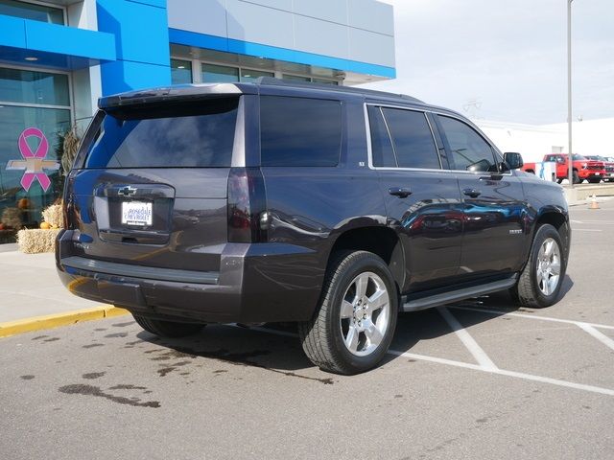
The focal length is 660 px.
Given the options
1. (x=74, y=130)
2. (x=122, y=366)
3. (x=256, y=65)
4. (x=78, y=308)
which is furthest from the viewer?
(x=256, y=65)

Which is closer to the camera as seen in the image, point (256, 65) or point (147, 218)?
point (147, 218)

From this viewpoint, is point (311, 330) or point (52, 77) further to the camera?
point (52, 77)

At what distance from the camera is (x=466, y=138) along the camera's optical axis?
243 inches

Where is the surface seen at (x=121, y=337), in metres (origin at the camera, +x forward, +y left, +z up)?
(6.01, 1.69, -0.98)

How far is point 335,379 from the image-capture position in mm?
4602

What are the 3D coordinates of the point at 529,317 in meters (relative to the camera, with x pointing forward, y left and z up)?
(6.51, -2.19, -0.86)

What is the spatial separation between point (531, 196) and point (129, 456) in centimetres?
476

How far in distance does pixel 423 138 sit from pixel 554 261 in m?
2.51

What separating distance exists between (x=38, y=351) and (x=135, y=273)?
1.90 metres

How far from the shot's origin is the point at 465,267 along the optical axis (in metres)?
5.69

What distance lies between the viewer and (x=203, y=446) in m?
3.49

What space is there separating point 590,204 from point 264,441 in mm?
25379

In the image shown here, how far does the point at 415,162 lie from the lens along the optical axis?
5363 mm

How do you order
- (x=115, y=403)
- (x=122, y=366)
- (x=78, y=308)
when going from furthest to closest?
(x=78, y=308), (x=122, y=366), (x=115, y=403)

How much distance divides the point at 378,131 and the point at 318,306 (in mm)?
1505

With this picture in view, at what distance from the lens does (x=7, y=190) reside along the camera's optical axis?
1323 cm

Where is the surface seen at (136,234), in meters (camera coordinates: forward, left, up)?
(4.34, 1.12, -0.03)

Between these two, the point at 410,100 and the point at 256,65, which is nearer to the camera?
the point at 410,100

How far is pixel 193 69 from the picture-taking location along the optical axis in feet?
57.0

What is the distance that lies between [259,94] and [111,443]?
7.45ft

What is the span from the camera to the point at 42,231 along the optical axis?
12281 mm

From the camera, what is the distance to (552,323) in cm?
623
